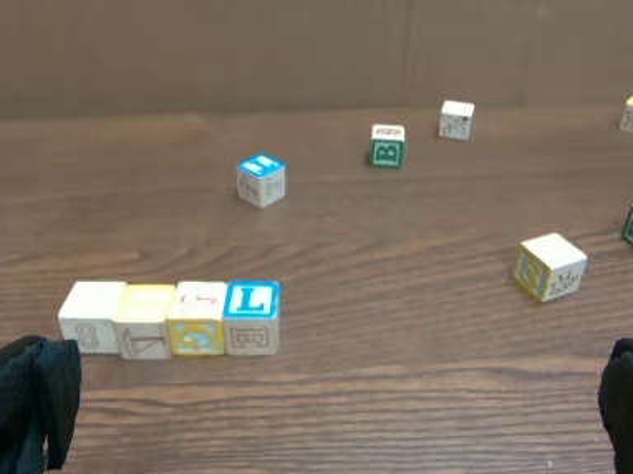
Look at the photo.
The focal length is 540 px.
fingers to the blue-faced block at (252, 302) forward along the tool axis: 170 millimeters.
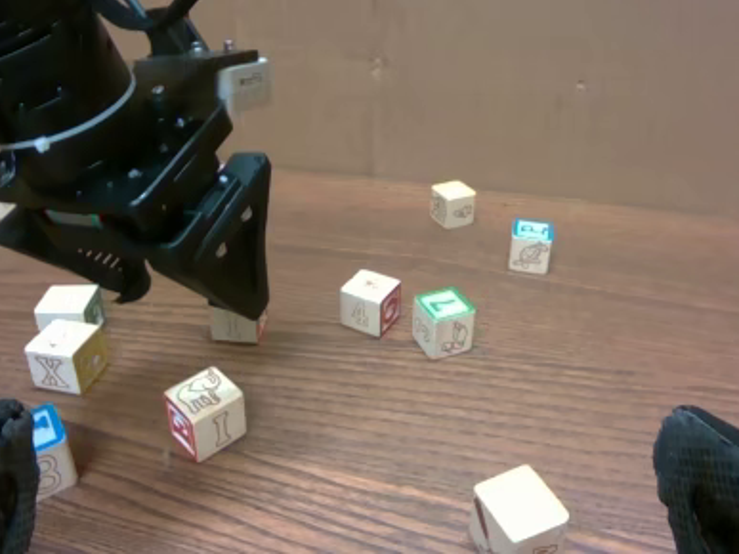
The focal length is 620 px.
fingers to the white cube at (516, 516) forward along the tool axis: 106 millimeters.
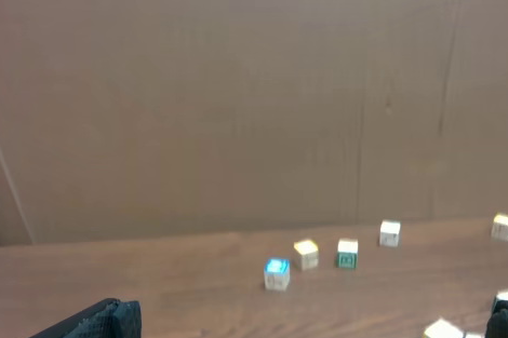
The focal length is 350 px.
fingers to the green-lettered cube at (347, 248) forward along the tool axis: 375 millimeters.
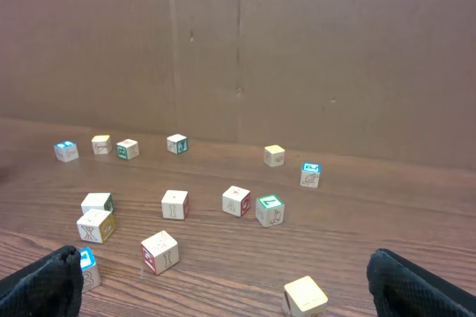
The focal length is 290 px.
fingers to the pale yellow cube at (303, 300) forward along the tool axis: 105 millimeters.
